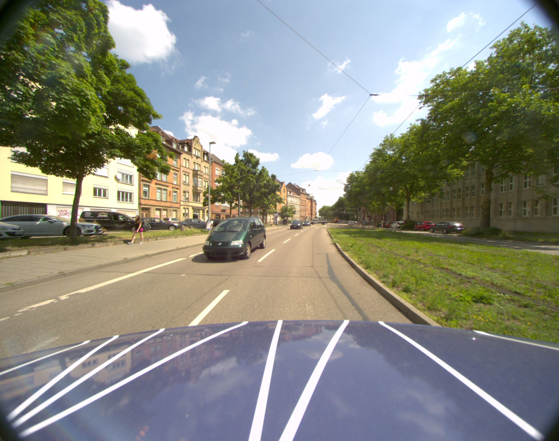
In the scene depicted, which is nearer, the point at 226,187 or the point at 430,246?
the point at 430,246

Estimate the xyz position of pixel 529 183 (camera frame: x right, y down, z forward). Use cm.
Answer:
(3033, -480, 2390)

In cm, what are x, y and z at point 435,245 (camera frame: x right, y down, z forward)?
(875, 131, 1109)

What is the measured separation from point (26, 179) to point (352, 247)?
29.6 meters

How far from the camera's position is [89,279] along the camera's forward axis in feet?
19.0

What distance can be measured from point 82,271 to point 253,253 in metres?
6.07

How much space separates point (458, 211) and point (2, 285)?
51.3 m

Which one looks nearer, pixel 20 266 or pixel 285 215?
pixel 20 266

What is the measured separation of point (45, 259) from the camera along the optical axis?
722 cm

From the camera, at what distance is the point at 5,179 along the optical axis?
17.4m

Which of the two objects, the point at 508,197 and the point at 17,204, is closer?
the point at 17,204

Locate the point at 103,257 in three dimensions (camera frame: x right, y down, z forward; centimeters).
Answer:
(-730, 143, 807)

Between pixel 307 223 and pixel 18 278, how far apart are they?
47081mm

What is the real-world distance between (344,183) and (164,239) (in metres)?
66.6

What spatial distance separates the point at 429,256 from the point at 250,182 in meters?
19.9

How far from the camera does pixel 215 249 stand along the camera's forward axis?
24.0 feet

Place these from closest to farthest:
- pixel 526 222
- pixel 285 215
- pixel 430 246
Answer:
pixel 430 246 < pixel 526 222 < pixel 285 215

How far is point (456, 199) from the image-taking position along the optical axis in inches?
1480

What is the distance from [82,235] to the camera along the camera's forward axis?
11.7 metres

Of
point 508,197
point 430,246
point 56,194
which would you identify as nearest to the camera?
point 430,246

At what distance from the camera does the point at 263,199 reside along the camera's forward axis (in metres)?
31.4

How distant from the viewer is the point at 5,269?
19.5ft

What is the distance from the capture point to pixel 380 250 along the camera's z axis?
936 cm
